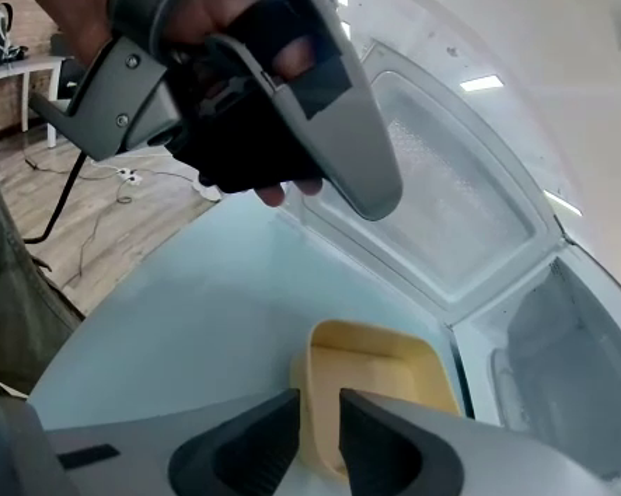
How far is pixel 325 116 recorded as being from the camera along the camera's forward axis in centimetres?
7.2

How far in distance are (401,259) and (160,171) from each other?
200.8 cm

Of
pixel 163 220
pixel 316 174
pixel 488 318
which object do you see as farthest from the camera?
pixel 163 220

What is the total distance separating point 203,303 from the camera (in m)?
0.171

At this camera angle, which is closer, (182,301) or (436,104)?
(182,301)

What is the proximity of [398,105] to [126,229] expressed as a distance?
1496 mm

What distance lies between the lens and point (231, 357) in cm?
14.9

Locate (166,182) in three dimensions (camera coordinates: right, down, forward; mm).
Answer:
(-1136, -549, 1513)

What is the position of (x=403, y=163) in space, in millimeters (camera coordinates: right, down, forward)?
(112, -108, 246)

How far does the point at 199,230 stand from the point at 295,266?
0.119 meters

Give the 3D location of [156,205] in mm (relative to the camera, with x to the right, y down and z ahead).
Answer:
(-1075, -332, 1324)

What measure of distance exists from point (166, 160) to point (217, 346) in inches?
86.12

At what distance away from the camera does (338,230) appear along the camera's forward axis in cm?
30.3

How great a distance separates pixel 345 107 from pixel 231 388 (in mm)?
180

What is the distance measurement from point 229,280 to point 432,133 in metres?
0.276

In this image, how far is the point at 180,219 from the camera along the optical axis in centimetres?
133.3

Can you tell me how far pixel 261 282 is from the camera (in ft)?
0.714

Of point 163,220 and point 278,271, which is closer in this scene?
point 278,271

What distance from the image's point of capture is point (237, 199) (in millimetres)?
302

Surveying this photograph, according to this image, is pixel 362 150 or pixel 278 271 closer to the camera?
pixel 362 150

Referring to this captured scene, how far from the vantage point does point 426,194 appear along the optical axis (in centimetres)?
25.2

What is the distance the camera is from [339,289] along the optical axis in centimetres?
26.5

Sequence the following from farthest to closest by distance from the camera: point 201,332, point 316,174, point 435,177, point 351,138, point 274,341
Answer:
1. point 435,177
2. point 274,341
3. point 201,332
4. point 316,174
5. point 351,138
